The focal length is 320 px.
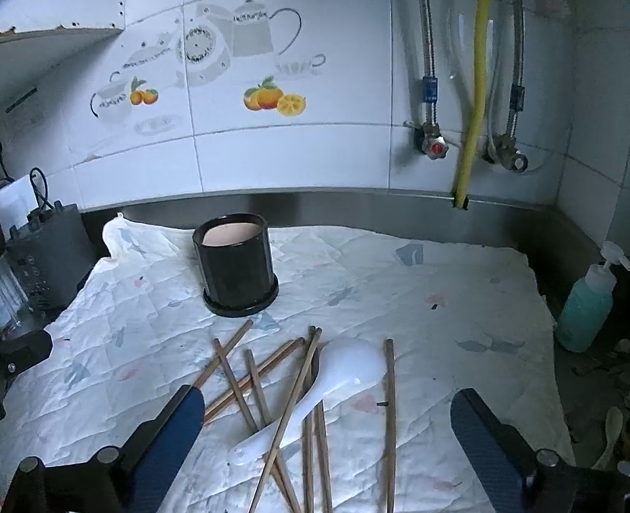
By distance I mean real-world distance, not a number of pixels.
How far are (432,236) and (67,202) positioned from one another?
80.7 centimetres

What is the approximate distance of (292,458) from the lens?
246 mm

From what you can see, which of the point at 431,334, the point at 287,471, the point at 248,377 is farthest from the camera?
the point at 431,334

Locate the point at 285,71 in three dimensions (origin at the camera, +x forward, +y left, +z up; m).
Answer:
(0.437, 0.048, 0.292)

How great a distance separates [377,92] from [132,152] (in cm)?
45.5

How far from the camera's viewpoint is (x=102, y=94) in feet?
1.507

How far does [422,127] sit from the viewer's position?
1.476 feet

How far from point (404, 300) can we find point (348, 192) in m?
0.193

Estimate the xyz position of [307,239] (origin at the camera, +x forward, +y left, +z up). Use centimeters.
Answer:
(53.9, 1.3, 2.9)

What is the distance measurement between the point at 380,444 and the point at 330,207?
1.212 ft

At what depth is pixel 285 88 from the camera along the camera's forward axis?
45.2cm

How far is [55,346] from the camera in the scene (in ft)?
1.215

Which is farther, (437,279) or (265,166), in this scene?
(265,166)

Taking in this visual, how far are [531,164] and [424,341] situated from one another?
0.374 m

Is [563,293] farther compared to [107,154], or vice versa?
[107,154]

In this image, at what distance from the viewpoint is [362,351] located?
35.8cm

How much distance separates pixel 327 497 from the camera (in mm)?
209

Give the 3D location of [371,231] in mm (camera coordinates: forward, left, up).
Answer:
(529, -94, 43)

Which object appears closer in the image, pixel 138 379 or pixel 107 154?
pixel 138 379

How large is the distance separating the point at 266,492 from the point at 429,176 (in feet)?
1.635

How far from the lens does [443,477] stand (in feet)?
0.706

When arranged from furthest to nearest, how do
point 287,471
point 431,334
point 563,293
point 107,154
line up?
point 107,154 → point 563,293 → point 431,334 → point 287,471

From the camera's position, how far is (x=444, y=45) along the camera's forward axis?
381 mm
